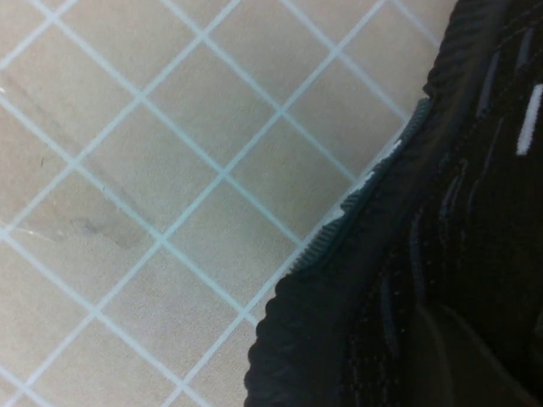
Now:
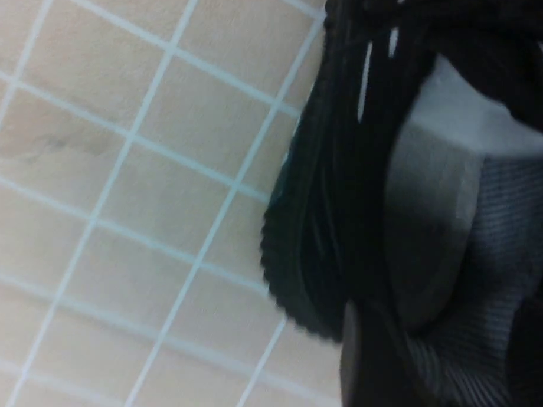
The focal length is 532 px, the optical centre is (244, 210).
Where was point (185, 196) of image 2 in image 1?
[194, 312]
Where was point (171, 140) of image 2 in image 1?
[197, 255]
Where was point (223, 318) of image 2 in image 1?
out of view
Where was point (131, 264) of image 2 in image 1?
[118, 369]
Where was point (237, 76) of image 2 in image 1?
[272, 215]
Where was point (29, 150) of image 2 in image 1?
[62, 228]
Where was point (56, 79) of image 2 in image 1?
[112, 172]
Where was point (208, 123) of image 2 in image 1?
[235, 249]
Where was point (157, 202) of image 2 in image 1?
[165, 310]
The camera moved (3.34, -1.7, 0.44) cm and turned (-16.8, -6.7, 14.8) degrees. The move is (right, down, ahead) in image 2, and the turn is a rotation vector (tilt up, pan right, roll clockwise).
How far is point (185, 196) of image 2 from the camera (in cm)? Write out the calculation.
Same point in image 1: (194, 312)
Lens distortion: small
Corrected for the turn = (194, 312) rotated by (16.8, 6.7, -14.8) degrees = (264, 157)
Disparity in x = 264 − 185 = 79 px
Pixels from centre = 264 − 244 = 20 px
Depth = (focal length × move right − pixels from centre × move ahead) / disparity = (532 × 3.34 − 20 × 0.44) / 79 = (1776.88 − 8.8) / 79 = 1768.08 / 79 = 22.4 cm
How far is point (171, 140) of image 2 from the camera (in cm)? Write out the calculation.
Same point in image 1: (197, 255)
Lens distortion: small
Corrected for the turn = (197, 255) rotated by (16.8, 6.7, -14.8) degrees = (252, 102)
Disparity in x = 252 − 171 = 81 px
Pixels from centre = 252 − 244 = 8 px
Depth = (focal length × move right − pixels from centre × move ahead) / disparity = (532 × 3.34 − 8 × 0.44) / 81 = (1776.88 − 3.52) / 81 = 1773.36 / 81 = 21.9 cm
